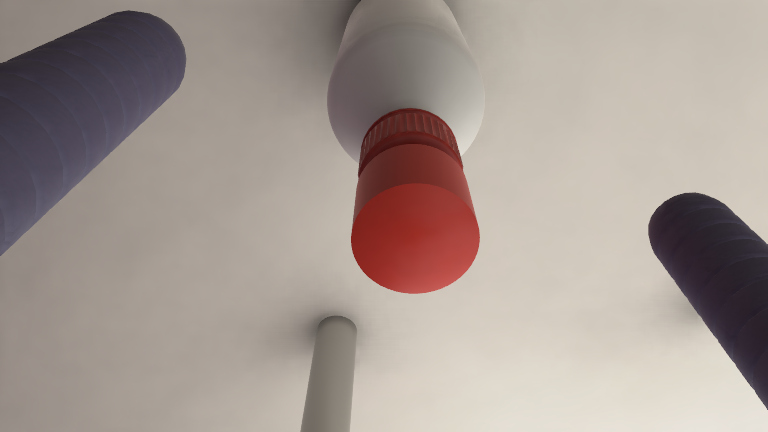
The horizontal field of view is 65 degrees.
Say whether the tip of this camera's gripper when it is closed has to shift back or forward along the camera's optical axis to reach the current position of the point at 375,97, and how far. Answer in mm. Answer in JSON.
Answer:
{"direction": "forward", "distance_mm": 31}

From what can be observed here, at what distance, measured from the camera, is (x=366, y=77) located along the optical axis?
0.579 ft

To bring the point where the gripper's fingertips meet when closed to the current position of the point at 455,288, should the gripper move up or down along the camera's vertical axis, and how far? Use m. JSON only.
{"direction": "down", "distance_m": 0.030}

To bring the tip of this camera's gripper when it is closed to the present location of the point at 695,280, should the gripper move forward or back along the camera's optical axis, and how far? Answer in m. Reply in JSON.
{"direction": "back", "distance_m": 0.032}

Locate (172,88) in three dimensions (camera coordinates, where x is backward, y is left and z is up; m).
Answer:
(-0.106, 0.037, 0.022)

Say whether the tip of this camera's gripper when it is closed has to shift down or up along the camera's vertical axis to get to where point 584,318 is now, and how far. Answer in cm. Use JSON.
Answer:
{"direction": "down", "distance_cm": 4.9}

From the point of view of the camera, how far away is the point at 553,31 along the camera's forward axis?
0.274 m

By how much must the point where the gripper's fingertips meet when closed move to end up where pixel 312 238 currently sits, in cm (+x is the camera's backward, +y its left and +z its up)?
(-18.8, 3.9, -0.1)

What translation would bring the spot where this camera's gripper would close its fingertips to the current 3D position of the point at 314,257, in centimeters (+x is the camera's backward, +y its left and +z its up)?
(-19.4, 3.8, -1.2)

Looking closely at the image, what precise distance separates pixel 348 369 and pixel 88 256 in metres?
0.158

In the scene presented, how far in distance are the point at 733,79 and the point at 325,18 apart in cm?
19.4

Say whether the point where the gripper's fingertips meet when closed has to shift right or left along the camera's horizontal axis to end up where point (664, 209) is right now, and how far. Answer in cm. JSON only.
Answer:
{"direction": "right", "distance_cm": 5.9}

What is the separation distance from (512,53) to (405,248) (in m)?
0.189

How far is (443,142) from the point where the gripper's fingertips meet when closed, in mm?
32

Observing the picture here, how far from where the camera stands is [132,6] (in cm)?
27.1

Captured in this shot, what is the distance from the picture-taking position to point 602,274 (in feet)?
1.110

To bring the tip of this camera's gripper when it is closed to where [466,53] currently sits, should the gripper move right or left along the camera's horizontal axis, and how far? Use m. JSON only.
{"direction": "right", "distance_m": 0.026}

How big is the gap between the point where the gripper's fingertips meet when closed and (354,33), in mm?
95

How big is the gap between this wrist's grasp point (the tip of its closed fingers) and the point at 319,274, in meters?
0.204

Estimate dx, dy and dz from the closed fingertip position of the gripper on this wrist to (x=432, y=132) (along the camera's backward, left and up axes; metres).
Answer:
(-0.001, -0.012, 0.031)
